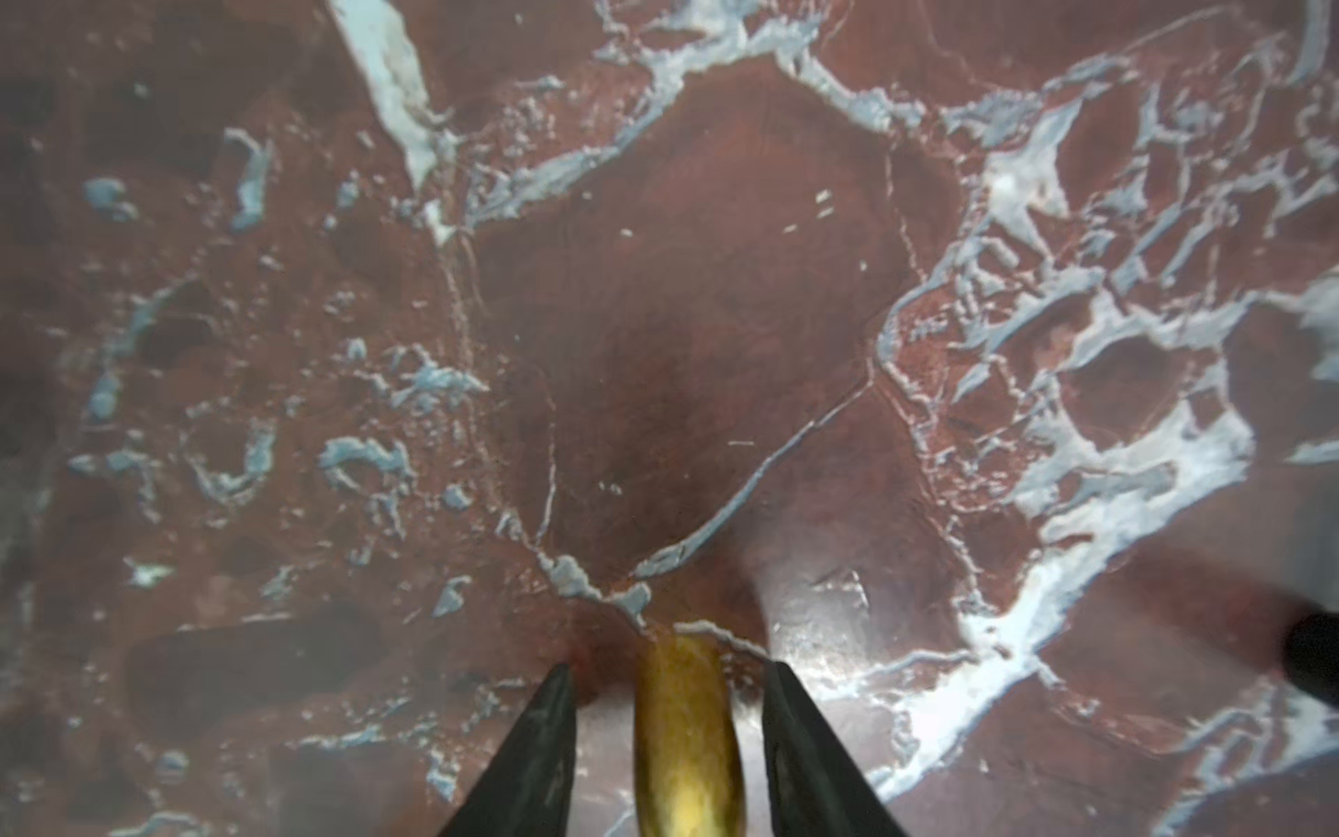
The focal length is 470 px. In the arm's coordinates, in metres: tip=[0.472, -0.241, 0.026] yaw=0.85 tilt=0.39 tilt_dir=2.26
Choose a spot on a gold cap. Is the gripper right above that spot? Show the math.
Gold cap: at (685, 739)
Spot straight below the gripper: (669, 681)
Offset right in the picture ≈ 0.002 m
Offset up in the picture ≈ 0.004 m
Picture right, in the arm's axes = (cos(yaw), sin(yaw)) = (cos(0.85), sin(0.85)) = (0.660, 0.751)
Picture up, in the arm's axes = (-sin(yaw), cos(yaw)) = (-0.751, 0.660)
Move = offset right · picture right + offset up · picture up = 0.002 · (0.660, 0.751) + 0.004 · (-0.751, 0.660) = (-0.002, 0.004) m
Target = tip + move = (0.472, -0.241) + (-0.002, 0.004) = (0.470, -0.237) m
Distance to move = √((-0.002)² + 0.004²) = 0.004 m
Lined up (within 0.02 m)? 0.004 < 0.02, so yes
